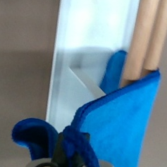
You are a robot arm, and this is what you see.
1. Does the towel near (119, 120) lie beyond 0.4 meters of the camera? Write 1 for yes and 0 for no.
0
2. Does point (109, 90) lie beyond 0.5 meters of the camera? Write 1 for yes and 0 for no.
0
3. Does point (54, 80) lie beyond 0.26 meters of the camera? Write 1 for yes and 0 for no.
1
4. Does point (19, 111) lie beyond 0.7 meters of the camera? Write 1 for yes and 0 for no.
0
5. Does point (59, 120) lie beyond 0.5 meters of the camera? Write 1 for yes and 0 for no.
0
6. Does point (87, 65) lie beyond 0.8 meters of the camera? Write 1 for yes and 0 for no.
0
